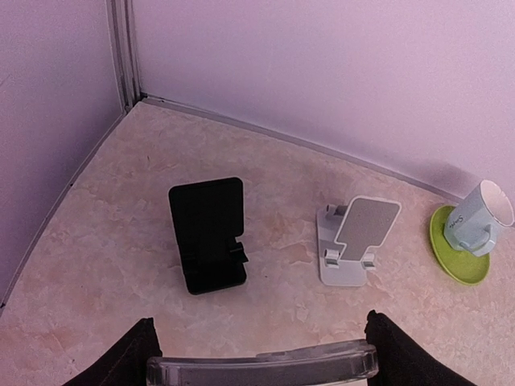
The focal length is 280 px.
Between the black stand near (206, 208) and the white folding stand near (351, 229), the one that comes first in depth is the black stand.
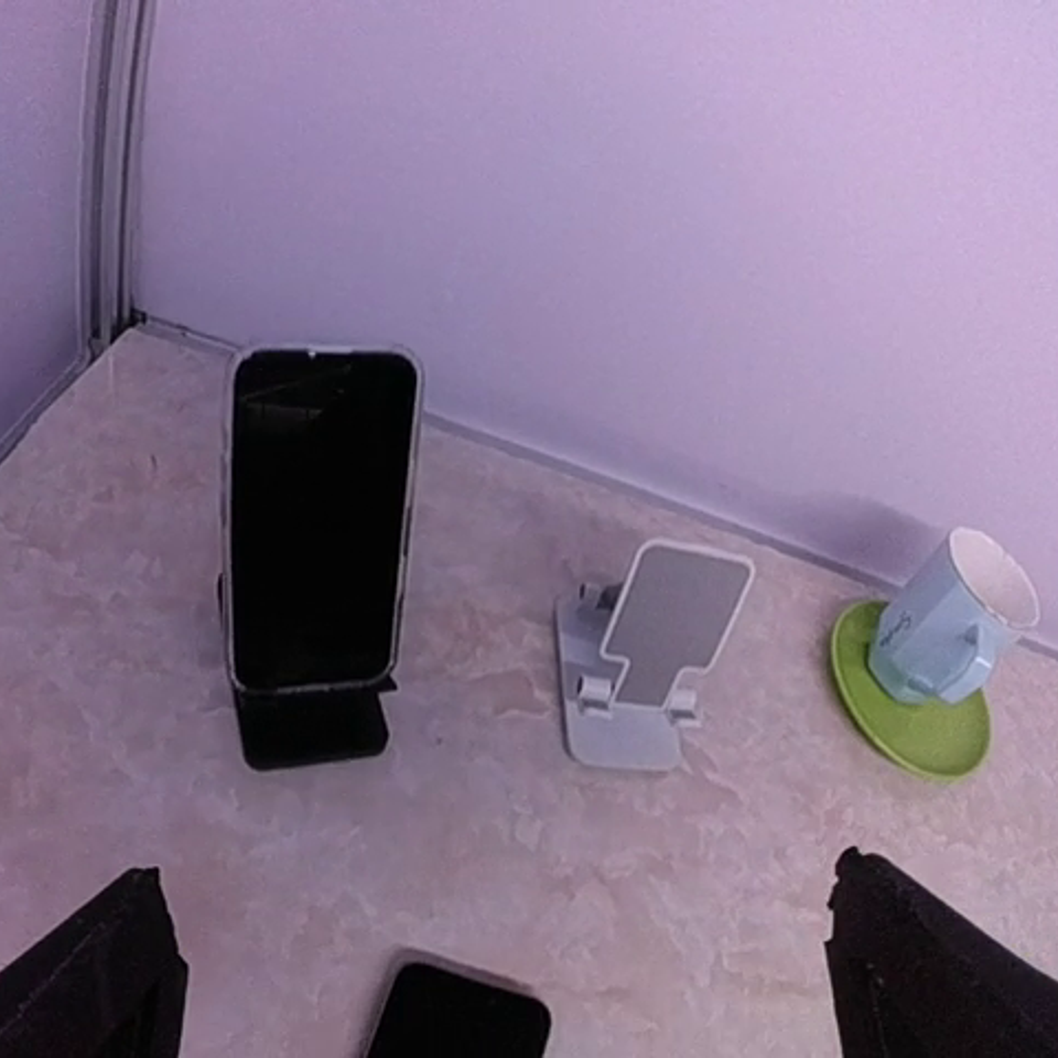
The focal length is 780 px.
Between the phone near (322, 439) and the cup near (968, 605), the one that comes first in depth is the phone.
